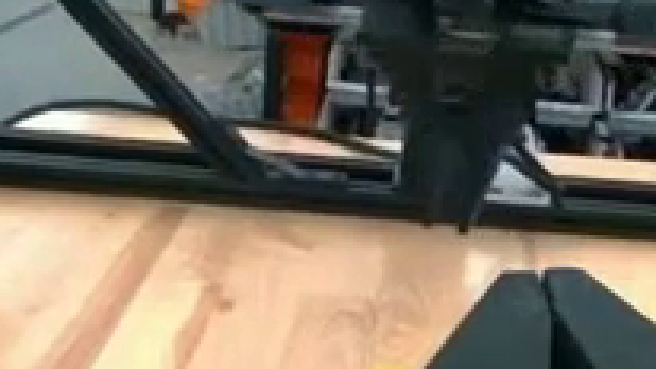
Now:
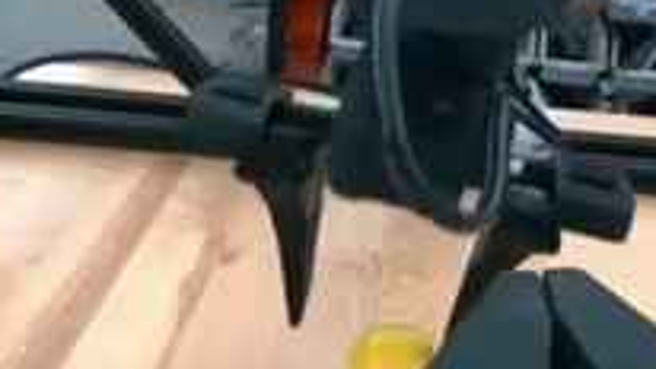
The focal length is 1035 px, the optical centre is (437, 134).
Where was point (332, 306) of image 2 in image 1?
[329, 356]
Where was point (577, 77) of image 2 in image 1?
[573, 119]
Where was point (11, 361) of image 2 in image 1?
out of view
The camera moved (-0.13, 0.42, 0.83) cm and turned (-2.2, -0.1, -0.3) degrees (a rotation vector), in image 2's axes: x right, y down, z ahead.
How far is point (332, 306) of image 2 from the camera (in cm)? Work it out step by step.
Same point in image 1: (329, 356)
Lens distortion: small
With the camera's turn undone = (329, 356) rotated by (2.2, 0.1, 0.3) degrees = (331, 314)
Parallax in y = 314 − 306 = 8 px, too small to triangulate
Estimated depth ≈ 53.8 cm
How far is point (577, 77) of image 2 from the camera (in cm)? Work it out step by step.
Same point in image 1: (573, 119)
Lens distortion: small
With the camera's turn undone = (573, 119) rotated by (2.2, 0.1, 0.3) degrees = (575, 80)
Parallax in y = 80 − 77 = 3 px, too small to triangulate
Estimated depth ≈ 218.3 cm
